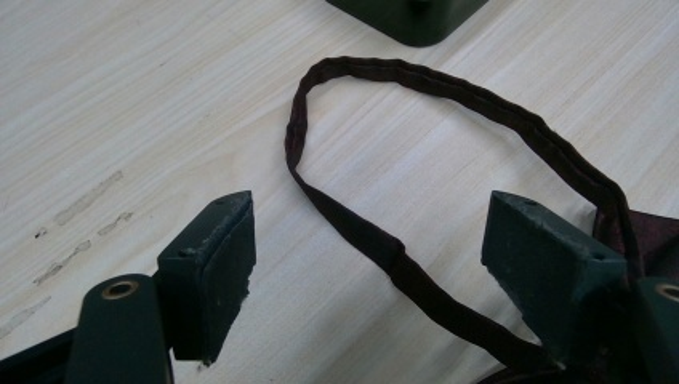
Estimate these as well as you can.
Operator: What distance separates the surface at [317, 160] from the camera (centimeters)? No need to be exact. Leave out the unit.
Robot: 17
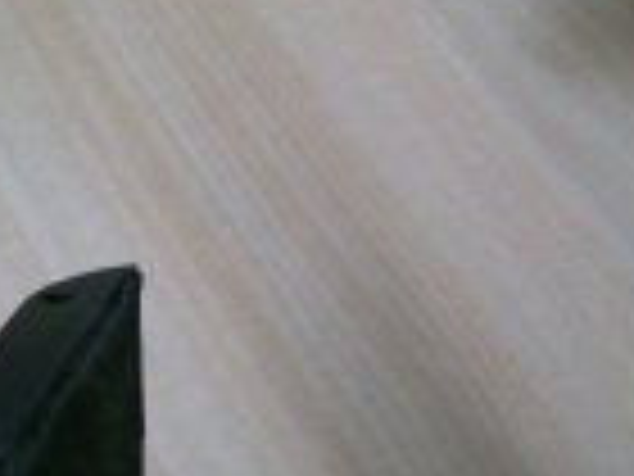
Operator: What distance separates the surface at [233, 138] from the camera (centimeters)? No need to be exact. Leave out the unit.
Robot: 18
